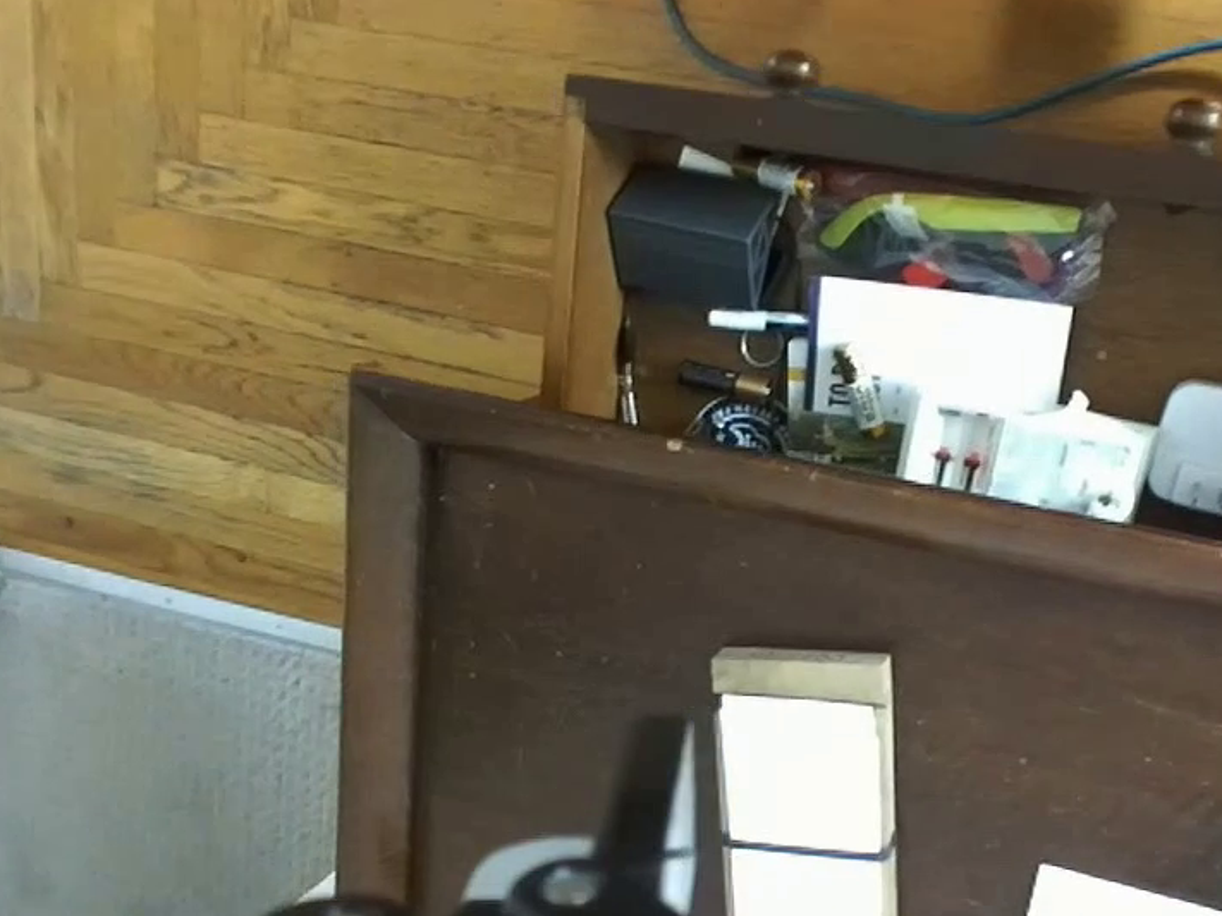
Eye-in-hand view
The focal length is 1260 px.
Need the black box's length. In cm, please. Estimated 9.0 cm.
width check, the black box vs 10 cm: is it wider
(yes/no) no
